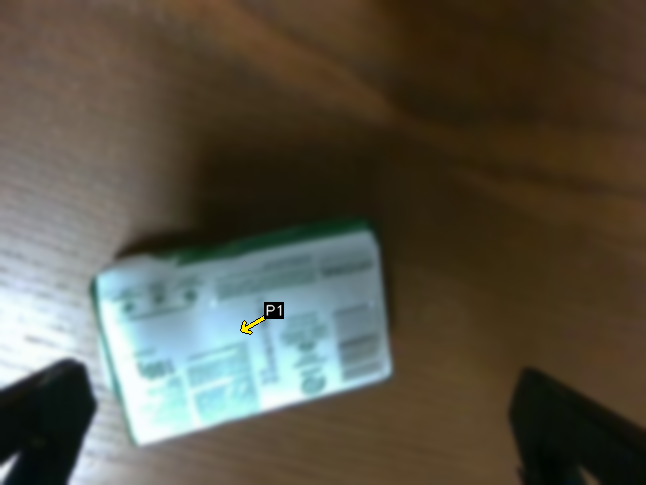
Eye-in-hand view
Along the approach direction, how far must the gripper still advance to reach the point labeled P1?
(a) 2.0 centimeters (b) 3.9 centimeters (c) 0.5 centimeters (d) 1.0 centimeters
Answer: b
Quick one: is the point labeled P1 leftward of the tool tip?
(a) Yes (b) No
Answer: a
